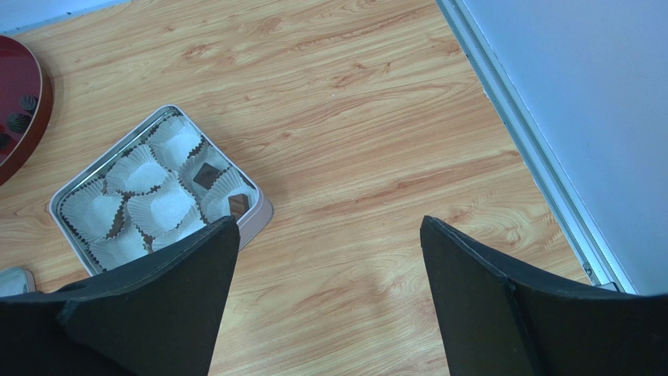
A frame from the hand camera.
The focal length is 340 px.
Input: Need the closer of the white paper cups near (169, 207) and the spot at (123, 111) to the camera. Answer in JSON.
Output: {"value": "white paper cups near (169, 207)"}
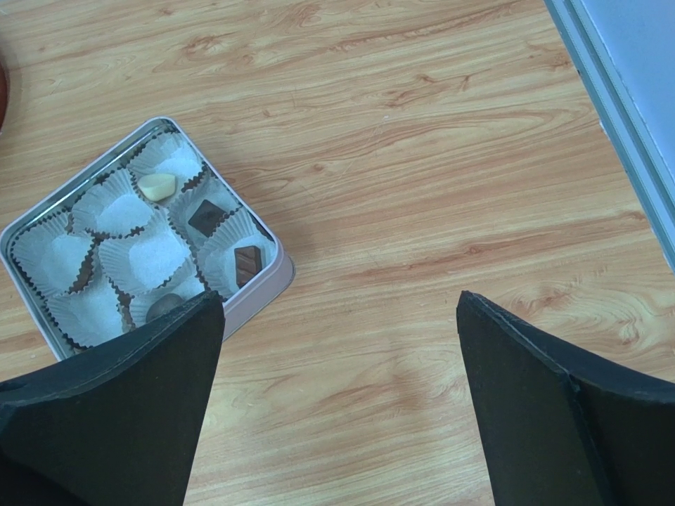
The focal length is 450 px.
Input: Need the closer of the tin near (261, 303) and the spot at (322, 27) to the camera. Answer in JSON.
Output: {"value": "tin near (261, 303)"}
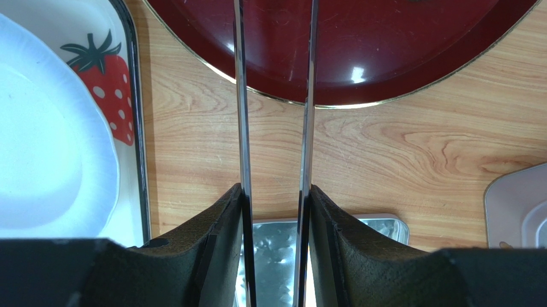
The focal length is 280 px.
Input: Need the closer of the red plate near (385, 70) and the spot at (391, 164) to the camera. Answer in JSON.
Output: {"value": "red plate near (385, 70)"}
